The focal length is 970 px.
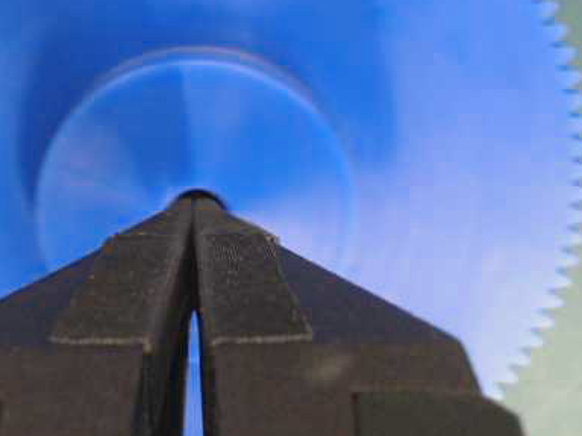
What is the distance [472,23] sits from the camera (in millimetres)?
189

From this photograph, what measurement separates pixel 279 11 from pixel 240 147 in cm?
2.8

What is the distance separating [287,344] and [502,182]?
0.112m

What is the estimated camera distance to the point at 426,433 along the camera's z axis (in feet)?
0.269

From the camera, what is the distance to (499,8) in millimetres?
189

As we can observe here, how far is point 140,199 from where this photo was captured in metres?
0.185

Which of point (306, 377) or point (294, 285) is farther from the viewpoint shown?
point (294, 285)

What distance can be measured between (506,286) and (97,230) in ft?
0.285

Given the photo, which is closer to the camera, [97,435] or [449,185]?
[97,435]

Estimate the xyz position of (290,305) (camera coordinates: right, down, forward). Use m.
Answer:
(0.000, 0.010, 0.110)

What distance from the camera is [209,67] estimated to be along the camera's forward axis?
18.0cm

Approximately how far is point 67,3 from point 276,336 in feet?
0.345

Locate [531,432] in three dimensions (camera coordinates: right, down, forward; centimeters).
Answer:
(5.7, 5.1, 23.7)

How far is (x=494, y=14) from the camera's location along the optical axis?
18.9cm

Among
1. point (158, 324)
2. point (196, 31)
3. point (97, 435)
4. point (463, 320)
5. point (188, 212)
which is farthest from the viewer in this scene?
point (463, 320)

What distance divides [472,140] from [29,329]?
0.118 metres

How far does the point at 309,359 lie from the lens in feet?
0.314

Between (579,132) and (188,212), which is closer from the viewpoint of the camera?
(188,212)

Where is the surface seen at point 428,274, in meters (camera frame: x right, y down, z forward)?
(0.029, 0.012, 0.206)

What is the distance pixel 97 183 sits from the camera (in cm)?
18.4

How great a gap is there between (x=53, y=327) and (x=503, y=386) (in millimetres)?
151

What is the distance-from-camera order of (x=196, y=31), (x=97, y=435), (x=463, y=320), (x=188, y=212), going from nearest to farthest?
(x=97, y=435) < (x=188, y=212) < (x=196, y=31) < (x=463, y=320)

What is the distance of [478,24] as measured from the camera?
0.621 ft
